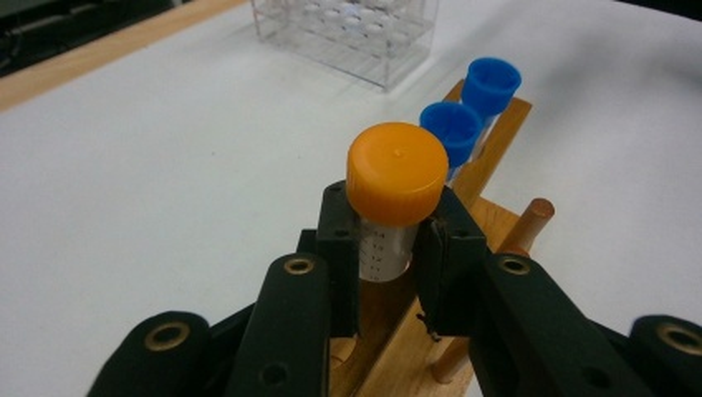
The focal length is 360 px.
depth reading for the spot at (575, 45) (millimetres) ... 364
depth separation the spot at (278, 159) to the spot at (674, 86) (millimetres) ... 58
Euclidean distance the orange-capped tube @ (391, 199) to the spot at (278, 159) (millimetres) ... 203
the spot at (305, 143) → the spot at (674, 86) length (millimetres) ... 330
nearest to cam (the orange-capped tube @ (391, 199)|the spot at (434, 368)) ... orange-capped tube @ (391, 199)
